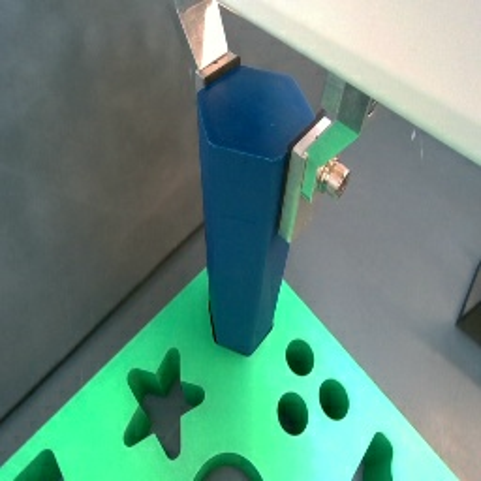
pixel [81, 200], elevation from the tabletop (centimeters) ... 7.1
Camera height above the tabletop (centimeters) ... 26.2
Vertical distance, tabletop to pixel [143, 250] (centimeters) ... 2.0
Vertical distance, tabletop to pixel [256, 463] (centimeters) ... 5.1
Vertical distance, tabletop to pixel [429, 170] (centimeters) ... 0.0
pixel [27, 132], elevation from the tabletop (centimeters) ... 11.4
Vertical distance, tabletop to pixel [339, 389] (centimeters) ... 4.4
